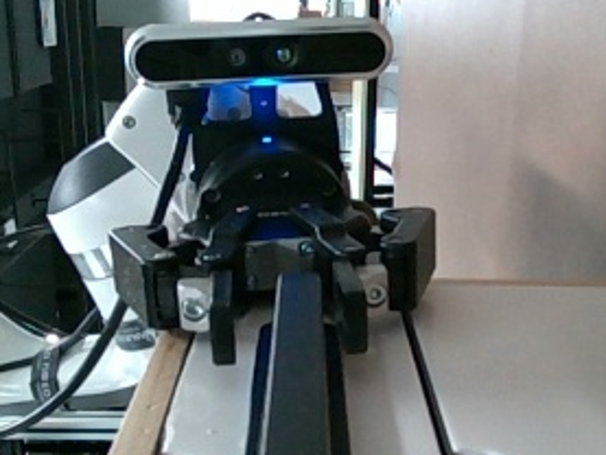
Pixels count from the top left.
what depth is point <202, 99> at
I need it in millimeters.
366 millimeters.

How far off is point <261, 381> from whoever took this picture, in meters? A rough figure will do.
0.25 meters.

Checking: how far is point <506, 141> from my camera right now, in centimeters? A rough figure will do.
69 centimeters.

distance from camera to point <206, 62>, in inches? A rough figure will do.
13 inches.

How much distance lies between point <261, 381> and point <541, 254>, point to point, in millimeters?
382 millimeters.

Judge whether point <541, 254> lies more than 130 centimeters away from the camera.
No.

